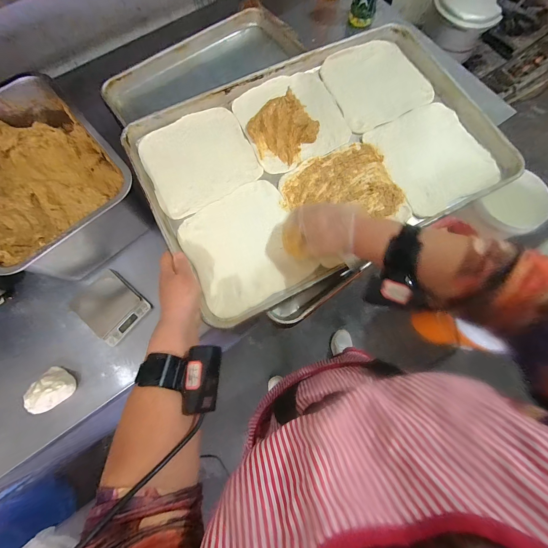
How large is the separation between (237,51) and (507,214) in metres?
1.231

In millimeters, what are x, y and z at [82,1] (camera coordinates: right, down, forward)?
(-482, -685, 658)

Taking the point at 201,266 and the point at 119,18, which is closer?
the point at 201,266

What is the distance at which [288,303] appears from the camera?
1.441ft

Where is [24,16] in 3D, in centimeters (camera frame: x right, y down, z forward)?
(-57.7, -59.4, 60.4)

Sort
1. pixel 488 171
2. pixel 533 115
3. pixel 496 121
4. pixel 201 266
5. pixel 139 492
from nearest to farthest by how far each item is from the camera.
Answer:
1. pixel 139 492
2. pixel 201 266
3. pixel 488 171
4. pixel 496 121
5. pixel 533 115

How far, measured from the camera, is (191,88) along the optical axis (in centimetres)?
59.8

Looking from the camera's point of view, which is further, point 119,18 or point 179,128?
point 119,18

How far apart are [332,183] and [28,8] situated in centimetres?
81.9

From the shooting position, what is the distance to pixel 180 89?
588 millimetres

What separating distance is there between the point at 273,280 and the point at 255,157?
230mm

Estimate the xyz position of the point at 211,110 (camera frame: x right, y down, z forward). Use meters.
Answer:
(-0.117, -0.308, 0.493)

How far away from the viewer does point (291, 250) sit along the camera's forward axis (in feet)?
1.331

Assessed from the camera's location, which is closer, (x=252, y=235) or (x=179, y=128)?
(x=252, y=235)

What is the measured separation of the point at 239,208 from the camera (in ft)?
1.476

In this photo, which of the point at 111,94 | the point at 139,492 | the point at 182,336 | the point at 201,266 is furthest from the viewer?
the point at 111,94

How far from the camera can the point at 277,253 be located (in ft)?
1.389

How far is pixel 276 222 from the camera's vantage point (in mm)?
445

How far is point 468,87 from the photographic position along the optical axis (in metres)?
0.709

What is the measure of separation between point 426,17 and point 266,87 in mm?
1245

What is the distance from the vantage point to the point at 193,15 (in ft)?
2.616

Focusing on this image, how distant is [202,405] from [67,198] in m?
0.501

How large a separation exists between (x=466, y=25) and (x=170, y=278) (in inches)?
62.72
